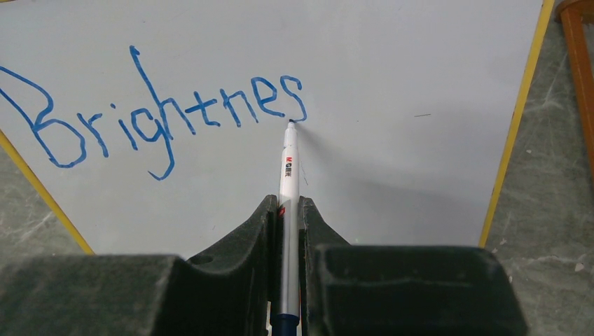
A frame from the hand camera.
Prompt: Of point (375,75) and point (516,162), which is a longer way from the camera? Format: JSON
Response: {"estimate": "point (516,162)"}

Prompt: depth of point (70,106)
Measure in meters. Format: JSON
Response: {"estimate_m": 0.187}

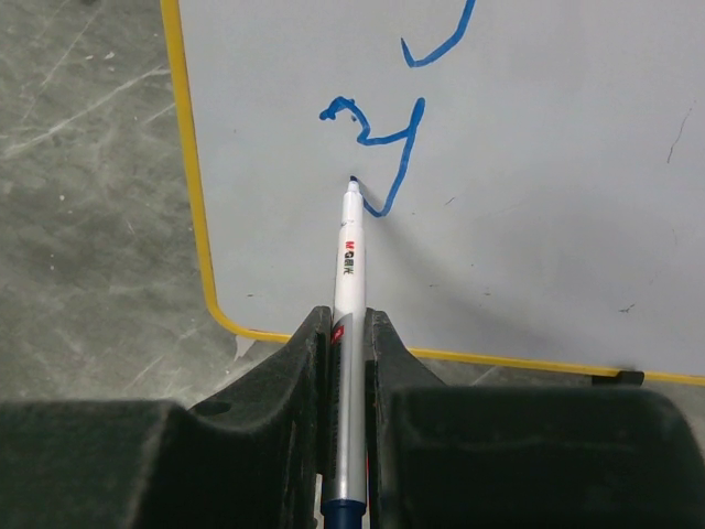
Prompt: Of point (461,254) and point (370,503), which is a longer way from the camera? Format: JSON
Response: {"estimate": "point (461,254)"}

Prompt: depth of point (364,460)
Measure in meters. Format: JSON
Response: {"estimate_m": 0.105}

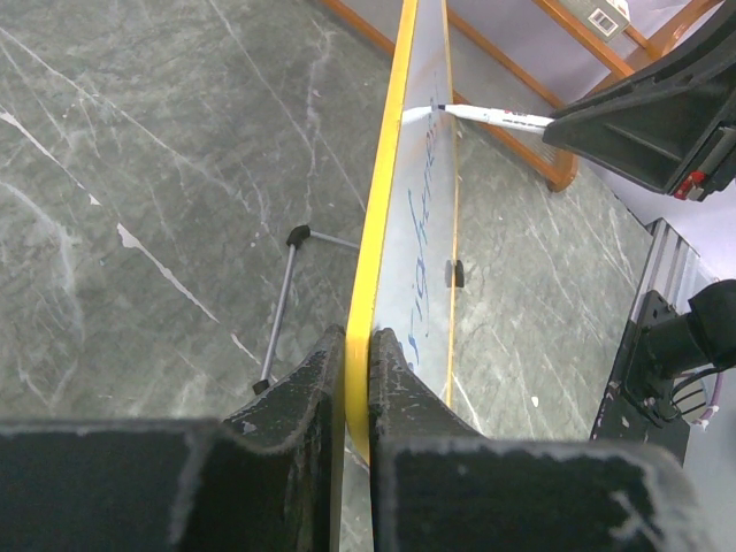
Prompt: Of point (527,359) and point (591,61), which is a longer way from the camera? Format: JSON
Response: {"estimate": "point (591,61)"}

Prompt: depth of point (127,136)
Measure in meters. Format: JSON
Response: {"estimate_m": 0.391}

